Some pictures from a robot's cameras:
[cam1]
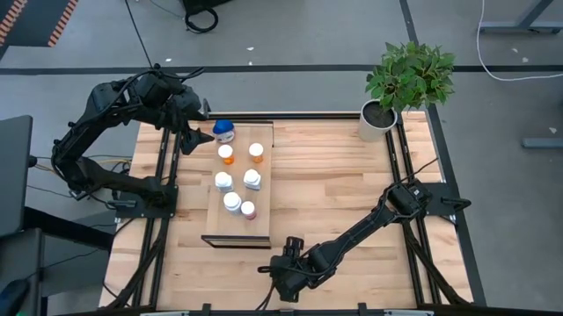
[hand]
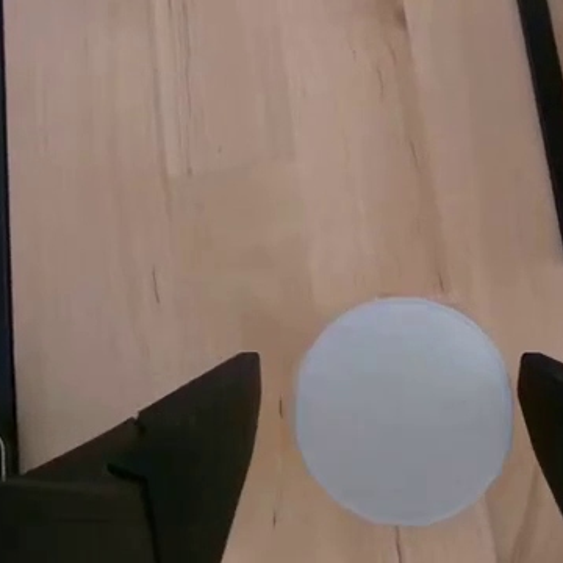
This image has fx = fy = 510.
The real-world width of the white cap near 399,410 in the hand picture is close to 4.2 cm.
